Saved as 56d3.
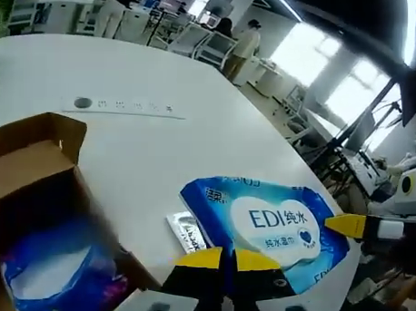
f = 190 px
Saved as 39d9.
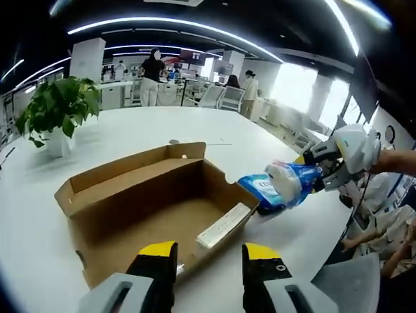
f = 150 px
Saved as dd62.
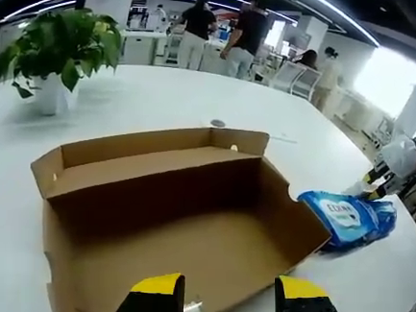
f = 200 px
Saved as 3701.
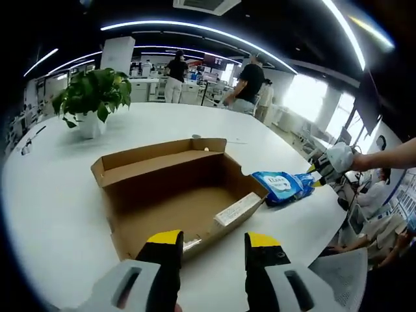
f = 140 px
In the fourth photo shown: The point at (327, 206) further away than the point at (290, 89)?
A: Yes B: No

B: No

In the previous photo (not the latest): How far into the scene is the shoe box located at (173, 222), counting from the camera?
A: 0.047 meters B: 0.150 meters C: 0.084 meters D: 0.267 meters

D: 0.267 meters

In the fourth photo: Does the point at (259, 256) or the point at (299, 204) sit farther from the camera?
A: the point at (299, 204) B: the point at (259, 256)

A: the point at (299, 204)

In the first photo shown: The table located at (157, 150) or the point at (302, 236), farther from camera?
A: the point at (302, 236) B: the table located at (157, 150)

B: the table located at (157, 150)

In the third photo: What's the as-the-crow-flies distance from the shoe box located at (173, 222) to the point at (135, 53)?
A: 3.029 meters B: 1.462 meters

A: 3.029 meters

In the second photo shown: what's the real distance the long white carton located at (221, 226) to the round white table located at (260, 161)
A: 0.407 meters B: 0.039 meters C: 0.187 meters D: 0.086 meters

A: 0.407 meters

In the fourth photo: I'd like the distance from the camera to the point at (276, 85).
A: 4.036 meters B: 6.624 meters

A: 4.036 meters

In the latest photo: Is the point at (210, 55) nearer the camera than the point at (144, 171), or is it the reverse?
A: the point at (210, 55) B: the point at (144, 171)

B: the point at (144, 171)

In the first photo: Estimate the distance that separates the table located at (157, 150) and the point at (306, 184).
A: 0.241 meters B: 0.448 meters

B: 0.448 meters

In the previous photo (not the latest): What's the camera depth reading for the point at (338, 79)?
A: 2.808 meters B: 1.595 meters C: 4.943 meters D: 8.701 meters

A: 2.808 meters

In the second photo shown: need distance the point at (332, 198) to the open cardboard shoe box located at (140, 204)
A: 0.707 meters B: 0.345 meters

A: 0.707 meters

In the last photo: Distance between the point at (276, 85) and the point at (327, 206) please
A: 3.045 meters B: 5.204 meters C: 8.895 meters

B: 5.204 meters

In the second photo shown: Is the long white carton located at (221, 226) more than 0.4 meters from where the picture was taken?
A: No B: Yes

A: No

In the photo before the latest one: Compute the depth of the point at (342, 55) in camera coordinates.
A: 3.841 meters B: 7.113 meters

A: 3.841 meters

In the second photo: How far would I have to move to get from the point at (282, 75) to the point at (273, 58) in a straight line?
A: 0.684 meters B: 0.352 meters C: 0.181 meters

A: 0.684 meters

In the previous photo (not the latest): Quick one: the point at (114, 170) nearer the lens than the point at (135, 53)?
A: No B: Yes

B: Yes

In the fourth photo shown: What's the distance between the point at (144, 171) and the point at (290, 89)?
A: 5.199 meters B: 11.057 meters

A: 5.199 meters

